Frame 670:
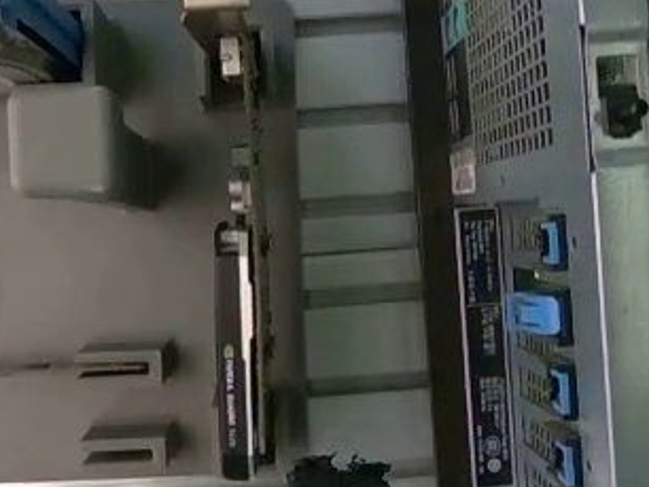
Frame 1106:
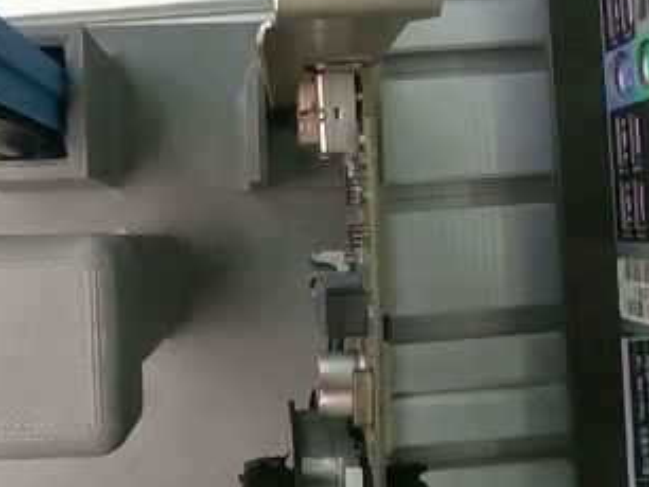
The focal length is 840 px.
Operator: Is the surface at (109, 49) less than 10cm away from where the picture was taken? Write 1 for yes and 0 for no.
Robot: 0
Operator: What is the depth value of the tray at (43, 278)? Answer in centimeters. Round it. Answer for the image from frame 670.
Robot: 36cm
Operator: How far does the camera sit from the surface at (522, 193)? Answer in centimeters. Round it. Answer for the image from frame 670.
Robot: 26cm
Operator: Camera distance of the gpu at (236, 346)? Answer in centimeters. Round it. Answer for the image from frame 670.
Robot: 29cm
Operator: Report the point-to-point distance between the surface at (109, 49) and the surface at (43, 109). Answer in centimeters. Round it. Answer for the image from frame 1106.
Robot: 6cm
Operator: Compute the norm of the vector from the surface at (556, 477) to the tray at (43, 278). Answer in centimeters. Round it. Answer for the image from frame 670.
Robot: 23cm
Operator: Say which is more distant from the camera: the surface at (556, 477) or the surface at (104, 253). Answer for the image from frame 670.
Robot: the surface at (104, 253)
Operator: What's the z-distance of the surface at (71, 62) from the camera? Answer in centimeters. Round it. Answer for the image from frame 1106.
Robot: 20cm
